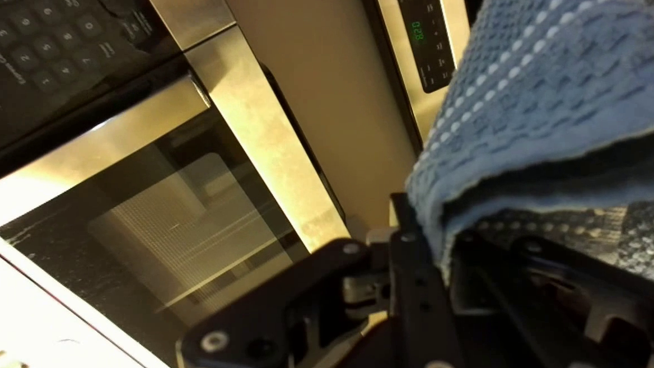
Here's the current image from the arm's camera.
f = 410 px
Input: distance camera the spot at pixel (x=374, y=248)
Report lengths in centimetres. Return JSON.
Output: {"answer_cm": 12.9}
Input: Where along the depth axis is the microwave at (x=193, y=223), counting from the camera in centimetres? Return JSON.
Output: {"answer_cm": 47.9}
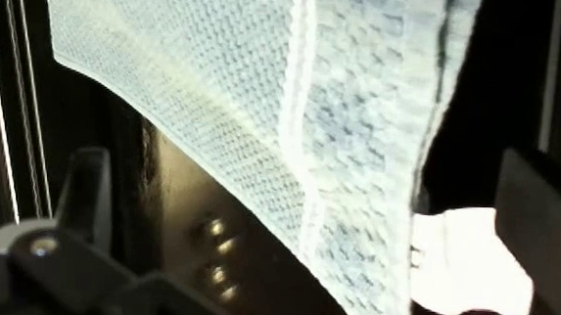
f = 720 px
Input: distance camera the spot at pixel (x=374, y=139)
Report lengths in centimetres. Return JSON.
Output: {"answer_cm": 22.4}
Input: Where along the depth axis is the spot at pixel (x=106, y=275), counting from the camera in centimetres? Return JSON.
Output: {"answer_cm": 10.4}
